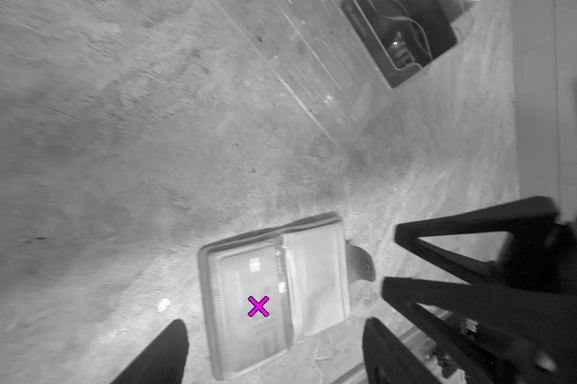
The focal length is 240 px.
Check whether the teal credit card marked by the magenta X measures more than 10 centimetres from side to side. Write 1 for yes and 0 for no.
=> 0
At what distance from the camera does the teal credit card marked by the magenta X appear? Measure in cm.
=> 19.4 centimetres
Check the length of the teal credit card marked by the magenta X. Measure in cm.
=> 8.5 centimetres
